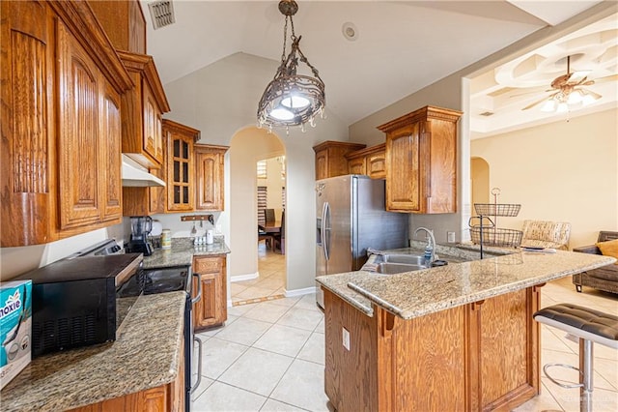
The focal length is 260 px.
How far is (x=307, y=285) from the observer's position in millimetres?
4281

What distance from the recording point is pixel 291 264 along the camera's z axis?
4176 mm

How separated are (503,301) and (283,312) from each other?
2591 millimetres

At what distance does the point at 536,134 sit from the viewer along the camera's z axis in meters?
5.55

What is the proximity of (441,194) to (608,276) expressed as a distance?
11.3 feet

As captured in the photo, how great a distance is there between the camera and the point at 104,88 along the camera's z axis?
1252mm

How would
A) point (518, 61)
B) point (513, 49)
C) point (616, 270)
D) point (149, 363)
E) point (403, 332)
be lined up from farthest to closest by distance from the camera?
1. point (616, 270)
2. point (518, 61)
3. point (513, 49)
4. point (403, 332)
5. point (149, 363)

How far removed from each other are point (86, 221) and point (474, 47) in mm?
3333

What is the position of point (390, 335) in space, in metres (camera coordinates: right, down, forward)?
(0.43, 0.68, 1.36)

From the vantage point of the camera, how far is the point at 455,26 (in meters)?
2.39

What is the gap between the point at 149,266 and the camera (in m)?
2.29

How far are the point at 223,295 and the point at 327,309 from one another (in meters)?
1.75

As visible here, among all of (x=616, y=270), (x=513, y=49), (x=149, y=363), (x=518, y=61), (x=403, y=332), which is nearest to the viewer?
(x=149, y=363)

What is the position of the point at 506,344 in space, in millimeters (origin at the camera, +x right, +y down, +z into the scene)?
(1376, 966, 1780)

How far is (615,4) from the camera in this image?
5.86ft

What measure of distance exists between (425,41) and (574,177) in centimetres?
481

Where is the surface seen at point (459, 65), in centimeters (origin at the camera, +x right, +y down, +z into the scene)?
(160, -150, 272)

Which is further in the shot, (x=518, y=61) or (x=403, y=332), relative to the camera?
(x=518, y=61)

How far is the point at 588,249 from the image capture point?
417 cm

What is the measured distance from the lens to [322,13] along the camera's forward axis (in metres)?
2.80

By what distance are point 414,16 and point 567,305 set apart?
2.72m

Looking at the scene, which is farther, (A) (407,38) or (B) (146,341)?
(A) (407,38)
